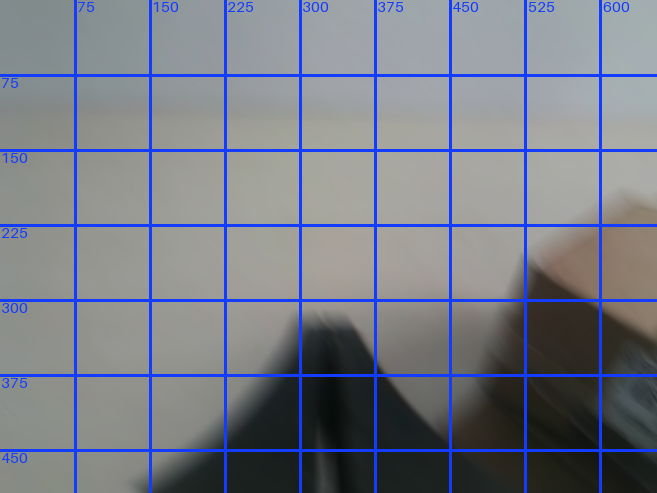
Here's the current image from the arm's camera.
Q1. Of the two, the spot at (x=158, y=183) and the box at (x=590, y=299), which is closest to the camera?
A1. box at (x=590, y=299)

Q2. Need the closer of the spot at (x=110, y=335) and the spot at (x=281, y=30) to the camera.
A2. spot at (x=110, y=335)

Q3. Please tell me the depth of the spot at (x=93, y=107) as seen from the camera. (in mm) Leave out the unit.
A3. 621

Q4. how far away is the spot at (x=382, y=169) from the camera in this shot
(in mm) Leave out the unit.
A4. 561

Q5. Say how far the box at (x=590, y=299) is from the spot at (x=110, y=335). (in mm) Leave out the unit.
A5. 289

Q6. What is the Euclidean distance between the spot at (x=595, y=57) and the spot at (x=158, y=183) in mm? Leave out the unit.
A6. 600

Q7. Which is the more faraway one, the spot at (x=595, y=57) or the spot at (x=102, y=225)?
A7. spot at (x=595, y=57)

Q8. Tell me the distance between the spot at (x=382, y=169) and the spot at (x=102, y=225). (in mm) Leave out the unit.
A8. 290

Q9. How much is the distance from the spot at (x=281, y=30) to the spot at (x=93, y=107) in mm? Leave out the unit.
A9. 247

